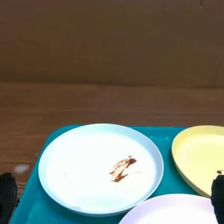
What distance is the tray near (167, 168) from the robot's fingertips? Tell me briefly. I'd put it at 25.2 centimeters.
Exercise: find the lateral displacement from the fingertips to the back white plate near (100, 167). Tell me briefly. For the back white plate near (100, 167): 2.1 centimeters to the left.
So how far away from us is the back white plate near (100, 167) in this picture? Tell me briefly. Somewhere near 31.9 centimeters.
